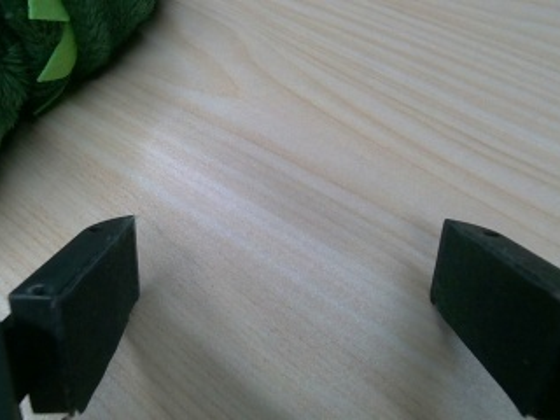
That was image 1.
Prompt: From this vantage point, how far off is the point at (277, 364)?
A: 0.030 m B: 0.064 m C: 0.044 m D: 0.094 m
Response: D: 0.094 m

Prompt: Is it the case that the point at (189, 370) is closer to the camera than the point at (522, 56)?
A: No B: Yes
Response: B: Yes

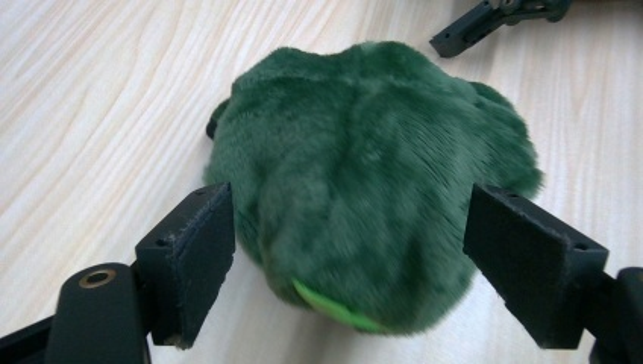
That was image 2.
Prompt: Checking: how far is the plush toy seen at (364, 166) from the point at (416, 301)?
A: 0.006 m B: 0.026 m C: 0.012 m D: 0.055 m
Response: D: 0.055 m

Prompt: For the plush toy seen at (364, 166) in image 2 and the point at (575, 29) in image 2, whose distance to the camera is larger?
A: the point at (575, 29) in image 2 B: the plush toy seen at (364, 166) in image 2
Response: A: the point at (575, 29) in image 2

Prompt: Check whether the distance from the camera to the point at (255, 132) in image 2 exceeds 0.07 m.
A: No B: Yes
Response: B: Yes

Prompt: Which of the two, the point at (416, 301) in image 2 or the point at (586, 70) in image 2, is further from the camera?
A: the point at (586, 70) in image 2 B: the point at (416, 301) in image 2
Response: A: the point at (586, 70) in image 2

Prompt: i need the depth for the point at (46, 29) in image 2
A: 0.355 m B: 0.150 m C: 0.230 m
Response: C: 0.230 m

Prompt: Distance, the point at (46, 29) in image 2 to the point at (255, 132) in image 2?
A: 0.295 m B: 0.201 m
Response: B: 0.201 m

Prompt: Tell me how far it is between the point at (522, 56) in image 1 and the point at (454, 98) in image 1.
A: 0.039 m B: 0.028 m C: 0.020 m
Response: A: 0.039 m

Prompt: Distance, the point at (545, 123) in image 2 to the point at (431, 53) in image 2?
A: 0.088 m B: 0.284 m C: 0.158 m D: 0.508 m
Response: A: 0.088 m

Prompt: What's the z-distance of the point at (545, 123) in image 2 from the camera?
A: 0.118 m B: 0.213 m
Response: B: 0.213 m

